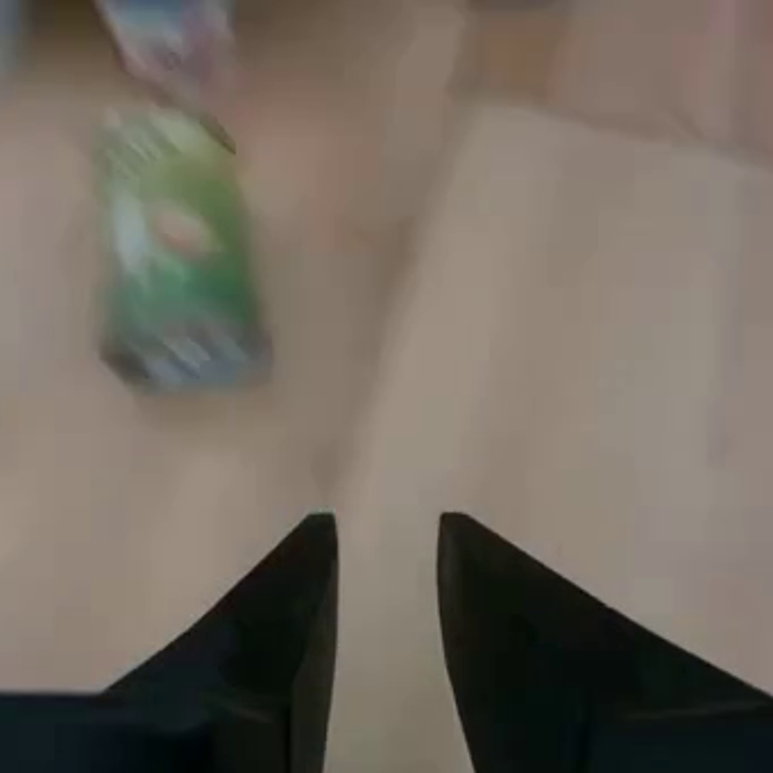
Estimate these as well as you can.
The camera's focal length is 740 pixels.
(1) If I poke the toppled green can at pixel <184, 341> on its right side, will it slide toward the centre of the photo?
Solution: no
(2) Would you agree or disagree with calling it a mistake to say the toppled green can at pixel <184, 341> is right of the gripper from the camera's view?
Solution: agree
